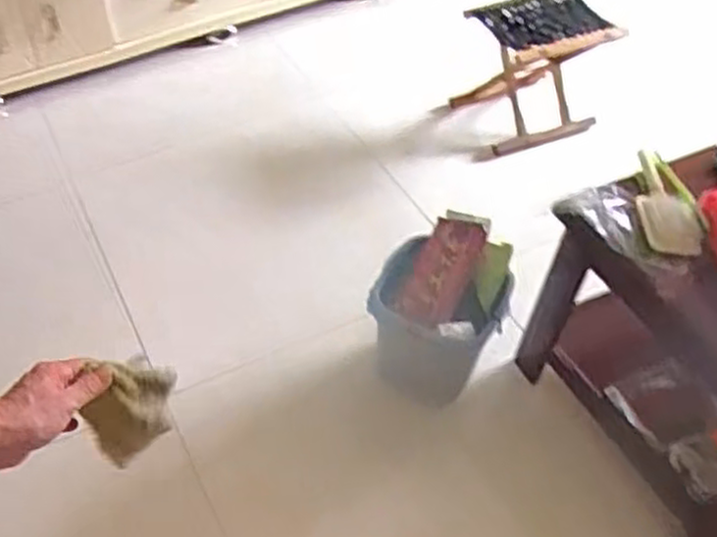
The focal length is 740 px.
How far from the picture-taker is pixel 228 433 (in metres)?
1.49

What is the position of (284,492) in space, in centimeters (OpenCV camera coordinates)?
(-15.0, 45.1, 147.3)

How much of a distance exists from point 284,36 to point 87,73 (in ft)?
2.13

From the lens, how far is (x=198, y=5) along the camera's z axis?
7.517ft

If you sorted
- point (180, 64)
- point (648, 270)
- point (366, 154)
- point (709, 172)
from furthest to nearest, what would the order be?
point (180, 64) → point (366, 154) → point (709, 172) → point (648, 270)

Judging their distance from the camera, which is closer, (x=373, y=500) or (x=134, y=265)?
(x=373, y=500)

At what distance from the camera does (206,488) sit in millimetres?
1445

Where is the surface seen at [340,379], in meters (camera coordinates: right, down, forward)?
(-0.041, 0.230, 1.534)

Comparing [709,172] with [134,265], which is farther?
[134,265]

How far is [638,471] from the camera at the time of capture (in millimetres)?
1464

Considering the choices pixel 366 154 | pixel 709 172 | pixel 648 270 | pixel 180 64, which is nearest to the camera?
pixel 648 270

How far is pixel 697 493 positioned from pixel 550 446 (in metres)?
0.25

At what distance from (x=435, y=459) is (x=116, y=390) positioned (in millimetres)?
983

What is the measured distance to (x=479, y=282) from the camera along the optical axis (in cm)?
144.3

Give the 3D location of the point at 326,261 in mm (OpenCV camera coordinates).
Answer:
(-100, -20, 2157)

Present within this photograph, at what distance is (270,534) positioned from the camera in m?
1.44

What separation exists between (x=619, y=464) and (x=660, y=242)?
1.492 ft

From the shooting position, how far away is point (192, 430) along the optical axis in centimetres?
147.2

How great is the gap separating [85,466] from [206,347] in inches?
30.91

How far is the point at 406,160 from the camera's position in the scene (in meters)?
2.09

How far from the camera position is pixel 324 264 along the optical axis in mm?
2158

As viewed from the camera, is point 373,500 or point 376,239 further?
point 376,239

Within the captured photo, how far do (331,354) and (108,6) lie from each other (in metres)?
1.36
